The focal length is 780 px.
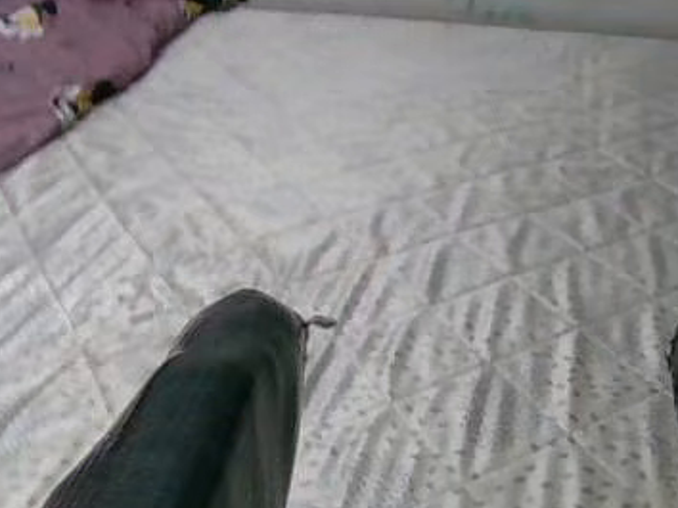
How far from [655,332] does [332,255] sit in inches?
12.85

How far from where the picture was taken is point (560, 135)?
1017mm

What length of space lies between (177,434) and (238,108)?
110.5 centimetres

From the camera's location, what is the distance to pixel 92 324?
738 millimetres

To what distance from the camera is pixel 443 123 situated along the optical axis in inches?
41.80

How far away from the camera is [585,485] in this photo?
53.6 centimetres

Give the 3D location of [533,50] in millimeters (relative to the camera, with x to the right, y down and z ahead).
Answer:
(325, -338, 1292)

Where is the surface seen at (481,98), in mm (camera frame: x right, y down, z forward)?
(209, -225, 1133)

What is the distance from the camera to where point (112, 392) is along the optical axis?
0.658 meters

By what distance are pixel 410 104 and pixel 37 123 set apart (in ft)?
1.648

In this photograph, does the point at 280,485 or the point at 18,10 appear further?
the point at 18,10

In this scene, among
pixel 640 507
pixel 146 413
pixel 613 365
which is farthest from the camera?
pixel 613 365

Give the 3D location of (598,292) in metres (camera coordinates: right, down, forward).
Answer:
(0.250, 0.037, 0.727)

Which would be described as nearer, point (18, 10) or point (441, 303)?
point (441, 303)

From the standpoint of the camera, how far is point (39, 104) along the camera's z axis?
113.0 cm

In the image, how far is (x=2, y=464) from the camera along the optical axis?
60.1cm

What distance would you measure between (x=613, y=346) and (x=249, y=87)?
74.0 cm

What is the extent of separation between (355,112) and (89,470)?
1071 millimetres

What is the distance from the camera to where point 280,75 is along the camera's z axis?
1242 mm

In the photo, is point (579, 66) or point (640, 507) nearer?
point (640, 507)

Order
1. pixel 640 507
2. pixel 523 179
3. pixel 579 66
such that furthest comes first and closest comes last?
pixel 579 66, pixel 523 179, pixel 640 507

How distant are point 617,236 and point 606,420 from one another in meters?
0.279

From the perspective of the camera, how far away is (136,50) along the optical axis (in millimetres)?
1291
